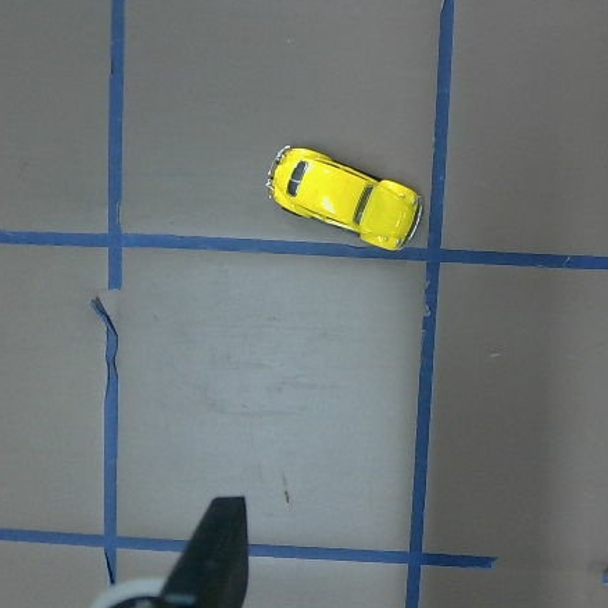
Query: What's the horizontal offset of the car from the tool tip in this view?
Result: 6.3 centimeters left.
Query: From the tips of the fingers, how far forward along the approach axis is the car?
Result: 29.7 centimeters.
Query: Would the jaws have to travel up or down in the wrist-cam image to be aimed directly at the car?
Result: Up.
